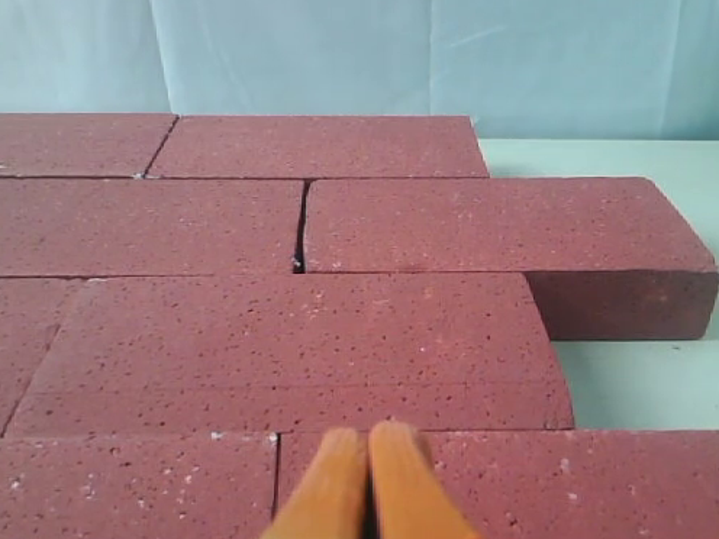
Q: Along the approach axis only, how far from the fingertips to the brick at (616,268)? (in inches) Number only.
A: 10.7
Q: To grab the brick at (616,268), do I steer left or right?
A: right
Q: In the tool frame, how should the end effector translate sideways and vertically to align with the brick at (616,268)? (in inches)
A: 5.4 to the right and 2.2 down
